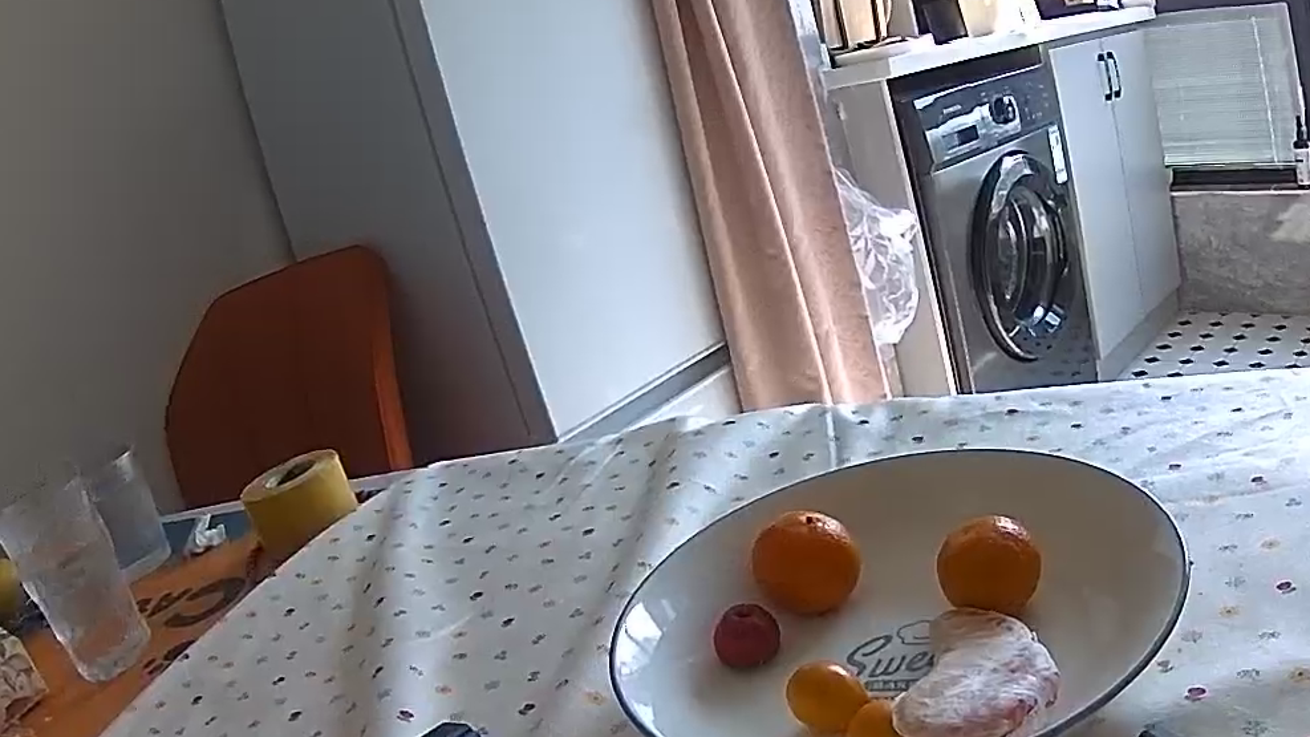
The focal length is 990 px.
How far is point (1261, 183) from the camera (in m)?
2.574
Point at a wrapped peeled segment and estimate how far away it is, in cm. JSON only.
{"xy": [980, 683], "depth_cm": 29.7}
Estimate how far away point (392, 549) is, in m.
0.570
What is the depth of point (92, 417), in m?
1.180
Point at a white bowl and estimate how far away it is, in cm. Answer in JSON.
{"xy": [1146, 523], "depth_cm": 35.0}
